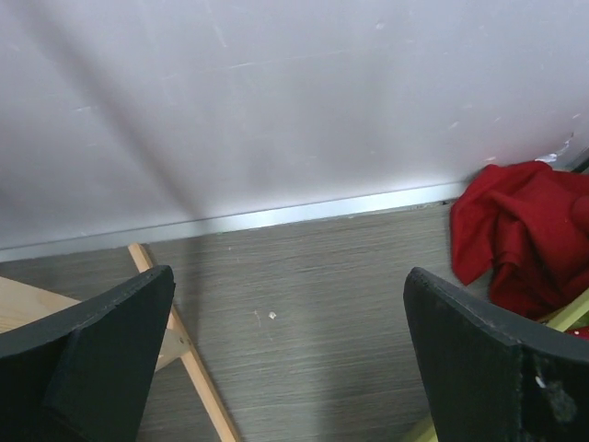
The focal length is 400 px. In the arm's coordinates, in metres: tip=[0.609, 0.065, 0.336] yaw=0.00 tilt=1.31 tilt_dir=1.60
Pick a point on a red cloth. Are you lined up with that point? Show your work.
Red cloth: at (551, 226)
Going straight down, the gripper lands at: (314, 363)
Gap right in the image ≈ 0.244 m
Gap up in the image ≈ 0.121 m
Image right, in the arm's axes = (cos(yaw), sin(yaw)) = (cos(0.00), sin(0.00)) = (1.000, 0.000)
Image up, in the arm's axes = (-sin(yaw), cos(yaw)) = (0.000, 1.000)
Move = gap right * image right + gap up * image up = 0.244 * (1.000, 0.000) + 0.121 * (0.000, 1.000) = (0.244, 0.121) m
Target = tip + move = (0.609, 0.065) + (0.244, 0.121) = (0.853, 0.186) m
Distance to move = sqrt(0.244^2 + 0.121^2) = 0.272 m
Lined up (within 0.02 m)? 0.272 >= 0.02, so no
